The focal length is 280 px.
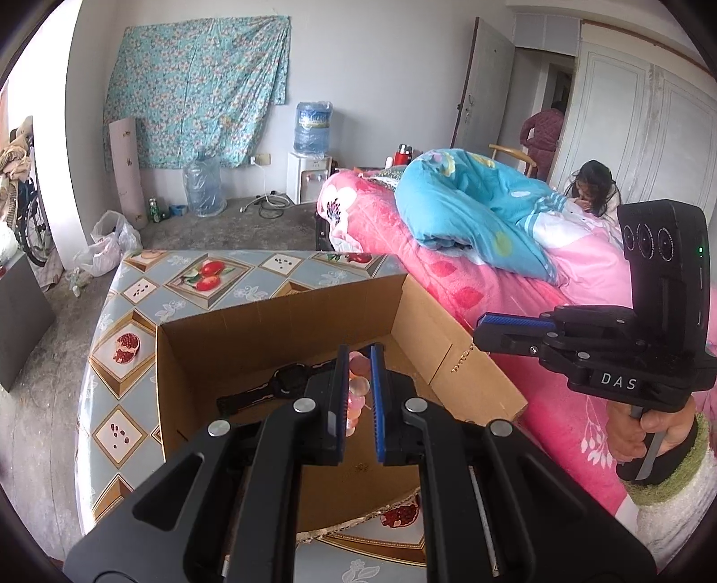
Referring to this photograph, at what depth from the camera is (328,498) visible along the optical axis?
8.56 inches

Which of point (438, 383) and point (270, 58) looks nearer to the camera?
point (438, 383)

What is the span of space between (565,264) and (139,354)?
33.24 inches

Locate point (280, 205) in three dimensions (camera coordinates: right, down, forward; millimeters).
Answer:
(-596, -596, 1925)

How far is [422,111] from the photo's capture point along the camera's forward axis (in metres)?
2.032

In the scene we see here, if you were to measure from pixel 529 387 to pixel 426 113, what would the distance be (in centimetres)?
242.2

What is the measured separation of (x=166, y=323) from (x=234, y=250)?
0.343 m

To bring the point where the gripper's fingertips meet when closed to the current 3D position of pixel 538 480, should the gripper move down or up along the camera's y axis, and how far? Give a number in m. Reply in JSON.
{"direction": "down", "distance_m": 0.017}

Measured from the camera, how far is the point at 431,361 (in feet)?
1.102

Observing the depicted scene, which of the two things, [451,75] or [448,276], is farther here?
[451,75]

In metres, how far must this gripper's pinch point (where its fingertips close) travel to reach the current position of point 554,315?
0.149

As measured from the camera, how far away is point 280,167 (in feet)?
6.393

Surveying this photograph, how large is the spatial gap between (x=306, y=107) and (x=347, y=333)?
179.1 centimetres

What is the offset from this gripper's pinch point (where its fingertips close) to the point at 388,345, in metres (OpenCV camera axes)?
(0.042, 0.053, 0.266)

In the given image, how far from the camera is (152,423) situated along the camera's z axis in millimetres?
232

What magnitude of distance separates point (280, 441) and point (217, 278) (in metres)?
0.469

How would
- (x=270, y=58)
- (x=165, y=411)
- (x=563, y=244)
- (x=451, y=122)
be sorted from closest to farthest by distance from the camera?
(x=165, y=411) → (x=563, y=244) → (x=270, y=58) → (x=451, y=122)

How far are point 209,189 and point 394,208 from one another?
1535 mm

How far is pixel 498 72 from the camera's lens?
1.912 m

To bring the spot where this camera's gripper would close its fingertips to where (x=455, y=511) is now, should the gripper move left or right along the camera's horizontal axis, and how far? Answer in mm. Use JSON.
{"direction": "right", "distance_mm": 21}

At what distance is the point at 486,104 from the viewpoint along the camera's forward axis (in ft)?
6.944

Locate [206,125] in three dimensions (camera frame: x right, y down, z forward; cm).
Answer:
(-108.1, -111.8, 146.7)

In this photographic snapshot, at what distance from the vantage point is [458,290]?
1.589 ft

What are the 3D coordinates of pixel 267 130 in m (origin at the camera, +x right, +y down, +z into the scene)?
(-0.687, -1.143, 1.723)

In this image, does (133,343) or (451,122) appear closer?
(133,343)

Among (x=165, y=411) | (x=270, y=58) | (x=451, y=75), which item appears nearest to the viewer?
(x=165, y=411)

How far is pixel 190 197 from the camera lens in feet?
5.190
